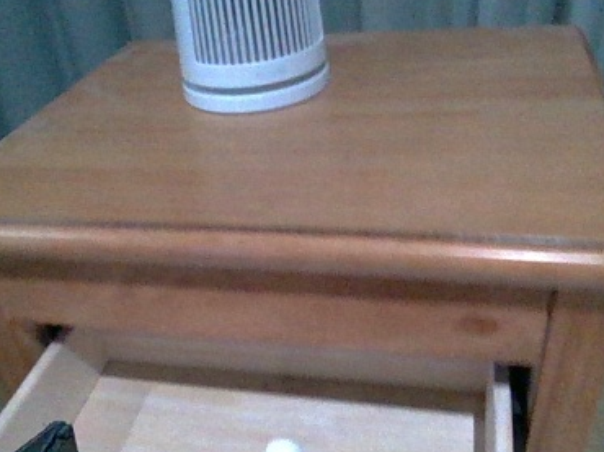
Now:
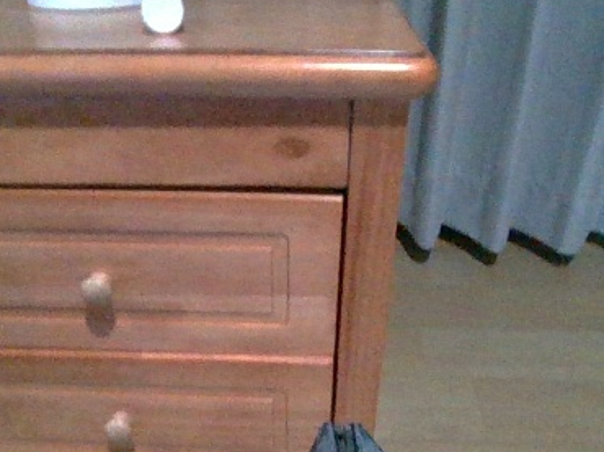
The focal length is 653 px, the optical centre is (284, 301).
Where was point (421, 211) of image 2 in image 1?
hidden
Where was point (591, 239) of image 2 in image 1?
out of view
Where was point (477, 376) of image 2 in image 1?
out of view
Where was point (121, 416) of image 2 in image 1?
out of view
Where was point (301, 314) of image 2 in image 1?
out of view
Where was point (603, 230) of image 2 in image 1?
out of view
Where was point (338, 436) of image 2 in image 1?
on the gripper
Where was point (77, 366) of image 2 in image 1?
out of view
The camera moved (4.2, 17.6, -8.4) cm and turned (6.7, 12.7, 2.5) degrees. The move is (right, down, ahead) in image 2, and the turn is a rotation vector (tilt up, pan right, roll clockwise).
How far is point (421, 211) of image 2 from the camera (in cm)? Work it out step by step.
Match in image 1: hidden, so can't triangulate
Depth ≈ 111.0 cm
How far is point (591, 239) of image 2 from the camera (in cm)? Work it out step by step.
Match in image 1: out of view, so can't triangulate
Depth ≈ 124.0 cm
